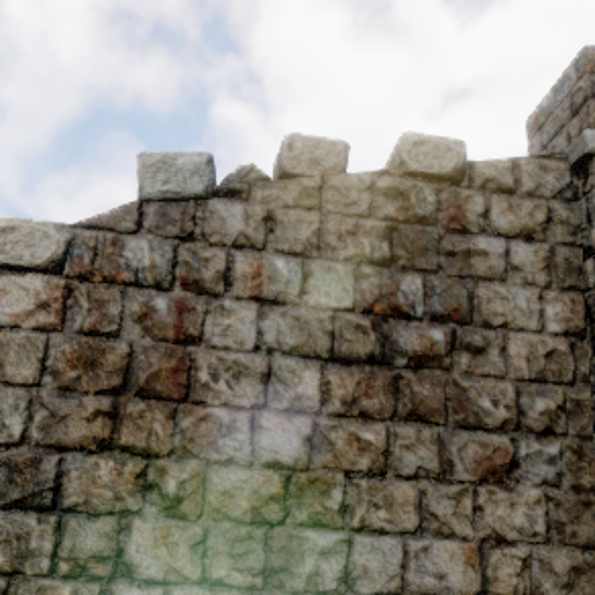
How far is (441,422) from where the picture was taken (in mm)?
5641

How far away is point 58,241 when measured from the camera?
5589 millimetres

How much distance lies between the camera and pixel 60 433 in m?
5.10

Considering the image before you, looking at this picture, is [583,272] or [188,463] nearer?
[188,463]

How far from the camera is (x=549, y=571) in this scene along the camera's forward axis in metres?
5.34

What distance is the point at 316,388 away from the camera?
557 cm

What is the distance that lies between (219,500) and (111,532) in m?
0.86

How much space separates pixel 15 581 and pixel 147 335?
6.96 ft

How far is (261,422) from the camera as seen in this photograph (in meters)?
5.39

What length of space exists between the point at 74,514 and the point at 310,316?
8.27ft

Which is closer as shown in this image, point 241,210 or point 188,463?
point 188,463

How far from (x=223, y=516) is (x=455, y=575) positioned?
6.50 feet

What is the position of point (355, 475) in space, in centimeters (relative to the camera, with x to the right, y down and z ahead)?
(49, 151, 536)

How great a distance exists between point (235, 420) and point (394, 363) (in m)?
1.50

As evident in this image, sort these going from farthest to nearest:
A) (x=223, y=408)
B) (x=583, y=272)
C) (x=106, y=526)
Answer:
(x=583, y=272) > (x=223, y=408) > (x=106, y=526)

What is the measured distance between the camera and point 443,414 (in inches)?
223

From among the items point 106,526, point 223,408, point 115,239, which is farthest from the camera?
point 115,239

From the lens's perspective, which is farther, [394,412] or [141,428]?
[394,412]

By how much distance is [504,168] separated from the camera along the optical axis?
6.64 metres

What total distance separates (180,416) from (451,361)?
8.03ft

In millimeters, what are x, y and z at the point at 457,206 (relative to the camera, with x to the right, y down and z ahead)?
(1556, -851, 6405)

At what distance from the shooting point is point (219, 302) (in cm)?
569

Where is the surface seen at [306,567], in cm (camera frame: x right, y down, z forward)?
(8, 217, 505)
